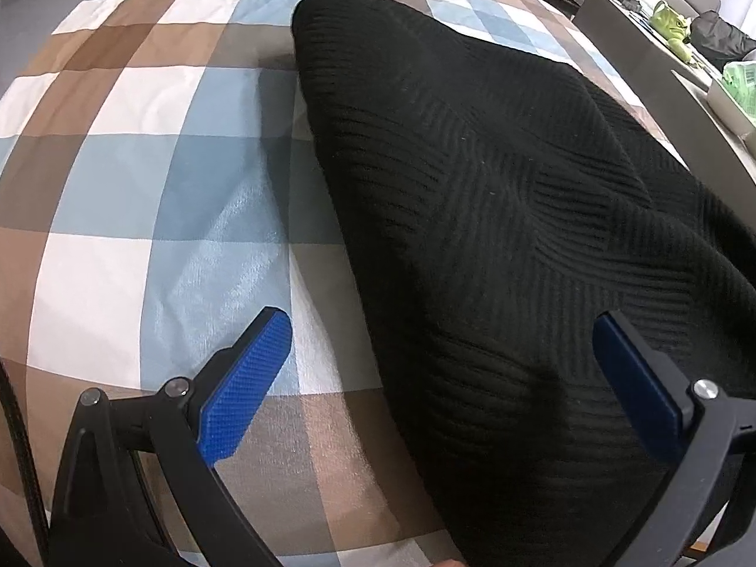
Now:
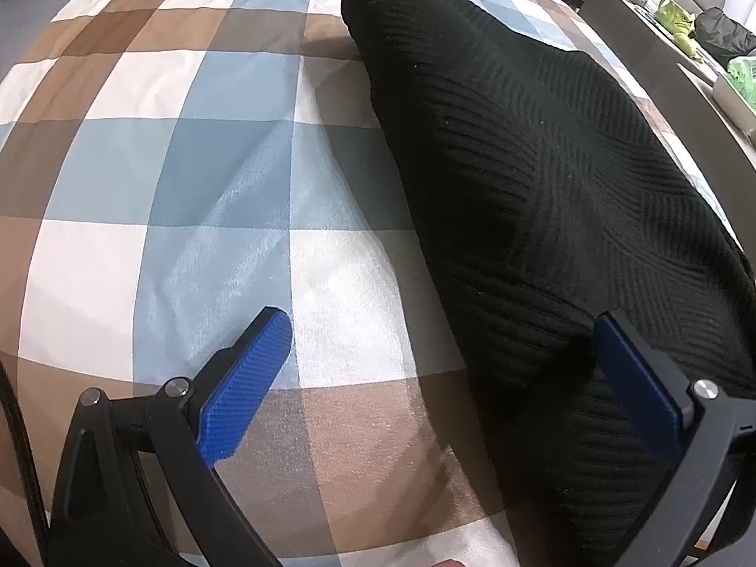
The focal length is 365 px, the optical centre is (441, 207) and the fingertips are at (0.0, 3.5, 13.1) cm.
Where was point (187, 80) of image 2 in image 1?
[188, 95]
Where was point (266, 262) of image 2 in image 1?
[266, 275]
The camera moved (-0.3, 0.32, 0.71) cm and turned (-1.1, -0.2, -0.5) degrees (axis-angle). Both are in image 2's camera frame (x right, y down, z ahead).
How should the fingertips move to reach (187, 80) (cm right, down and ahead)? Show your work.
In image 1: (188, 95)
Lens distortion: too large to triangulate
Estimated depth ≈ 17.4 cm
Right of the camera ≈ -15.7 cm
Down from the camera ≈ -7.9 cm
From the fingertips = (right, down, depth) - fingertips = (-15.7, -7.9, 17.4) - (0.0, 3.5, 13.1) = (-15.7, -11.4, 4.3) cm
Between the fingers? no
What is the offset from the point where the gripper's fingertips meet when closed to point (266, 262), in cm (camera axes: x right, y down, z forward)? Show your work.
In image 1: (266, 275)
Lens distortion: too large to triangulate
Estimated depth ≈ 14.0 cm
Right of the camera ≈ -7.4 cm
Down from the camera ≈ 2.3 cm
From the fingertips = (right, down, depth) - fingertips = (-7.4, 2.3, 14.0) - (0.0, 3.5, 13.1) = (-7.4, -1.2, 0.9) cm
Between the fingers? no
